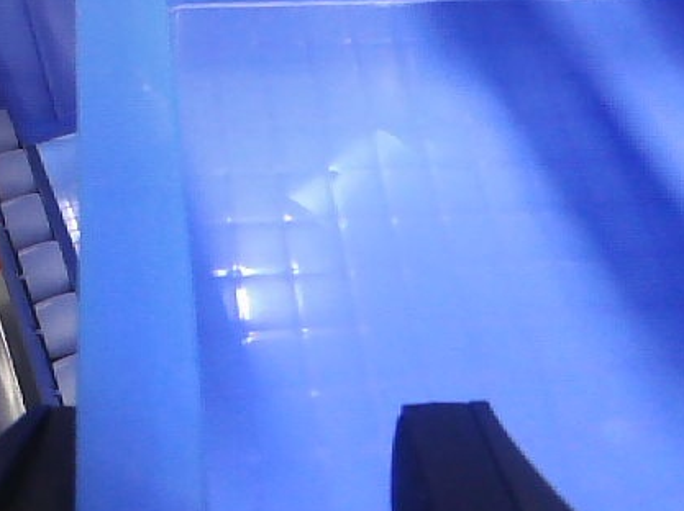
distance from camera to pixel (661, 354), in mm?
304
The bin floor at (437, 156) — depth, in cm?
32.5
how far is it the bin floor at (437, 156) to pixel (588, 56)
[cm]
9.3
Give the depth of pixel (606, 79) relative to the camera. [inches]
14.2
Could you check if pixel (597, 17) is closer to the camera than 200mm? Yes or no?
no
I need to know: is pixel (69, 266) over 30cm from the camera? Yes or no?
yes
